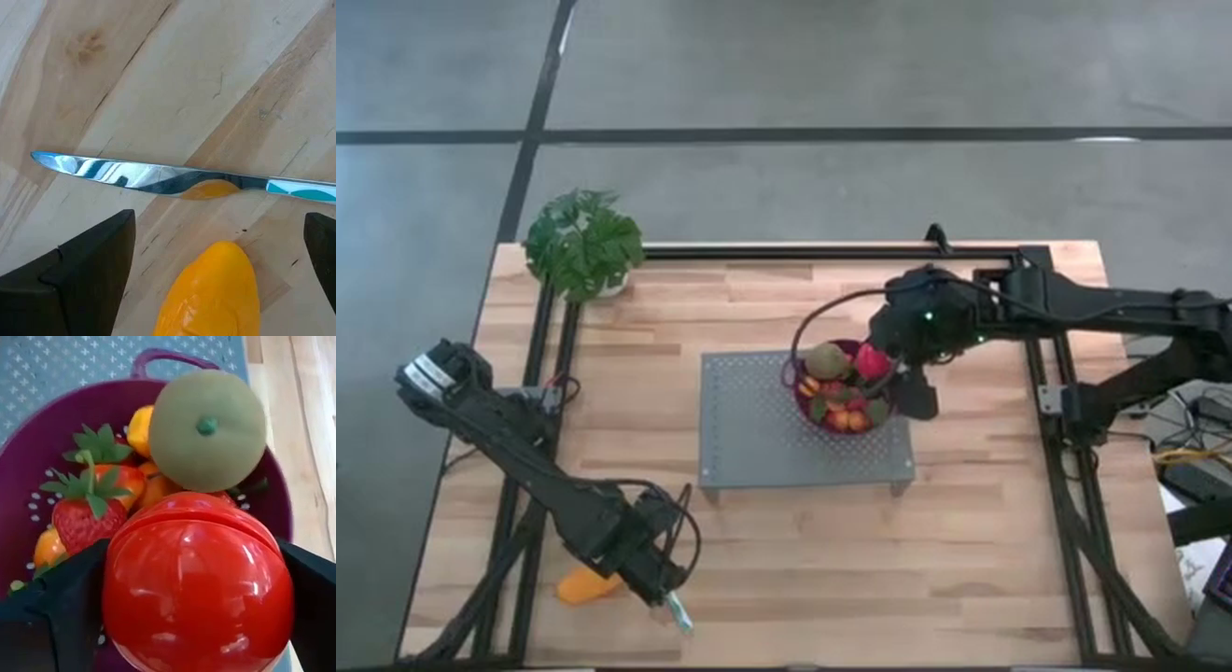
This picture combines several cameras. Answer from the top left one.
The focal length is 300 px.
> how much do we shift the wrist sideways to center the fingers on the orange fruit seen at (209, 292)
3 mm to the left.
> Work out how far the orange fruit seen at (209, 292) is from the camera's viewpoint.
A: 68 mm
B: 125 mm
B
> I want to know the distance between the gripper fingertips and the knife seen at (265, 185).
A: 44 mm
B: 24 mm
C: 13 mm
A
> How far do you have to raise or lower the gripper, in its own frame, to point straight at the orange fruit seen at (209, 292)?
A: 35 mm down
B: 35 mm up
A
